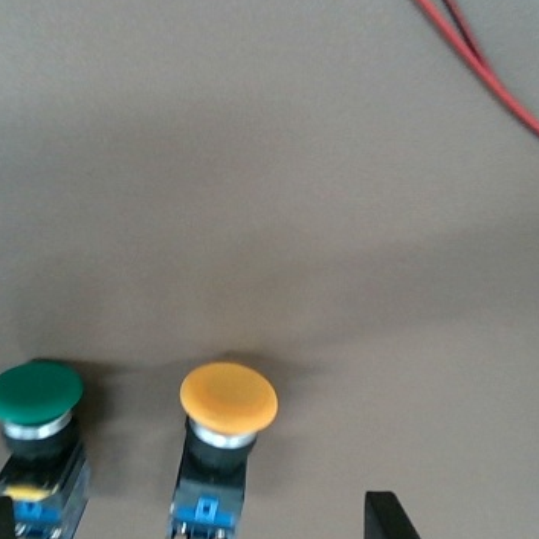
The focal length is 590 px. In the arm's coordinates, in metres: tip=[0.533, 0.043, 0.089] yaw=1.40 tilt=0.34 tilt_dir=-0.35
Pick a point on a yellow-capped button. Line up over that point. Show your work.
Yellow-capped button: pixel (228, 397)
Where the gripper would land: (219, 338)
Offset right in the picture: about 0.005 m
Offset up in the picture: about -0.011 m
Picture right, in the arm's axes = (cos(yaw), sin(yaw)) = (cos(1.40), sin(1.40)) = (0.170, 0.985)
Picture up, in the arm's axes = (-sin(yaw), cos(yaw)) = (-0.985, 0.170)
Move = offset right * picture right + offset up * picture up = 0.005 * (0.170, 0.985) + (-0.011) * (-0.985, 0.170) = (0.012, 0.003) m
Goal = tip + move = (0.533, 0.043) + (0.012, 0.003) = (0.545, 0.046) m
Distance to move = sqrt(0.012^2 + 0.003^2) = 0.012 m
Lined up before the move (within 0.02 m)? 0.012 < 0.02, so yes
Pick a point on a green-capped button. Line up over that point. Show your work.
Green-capped button: pixel (37, 391)
Where the gripper would land: (219, 338)
Offset right in the picture: about -0.074 m
Offset up in the picture: about -0.015 m
Picture right, in the arm's axes = (cos(yaw), sin(yaw)) = (cos(1.40), sin(1.40)) = (0.170, 0.985)
Picture up, in the arm's axes = (-sin(yaw), cos(yaw)) = (-0.985, 0.170)
Move = offset right * picture right + offset up * picture up = -0.074 * (0.170, 0.985) + (-0.015) * (-0.985, 0.170) = (0.002, -0.075) m
Goal = tip + move = (0.533, 0.043) + (0.002, -0.075) = (0.535, -0.032) m
Distance to move = sqrt(0.002^2 + (-0.075)^2) = 0.075 m
Lined up before the move (within 0.02 m)? 0.075 >= 0.02, so no
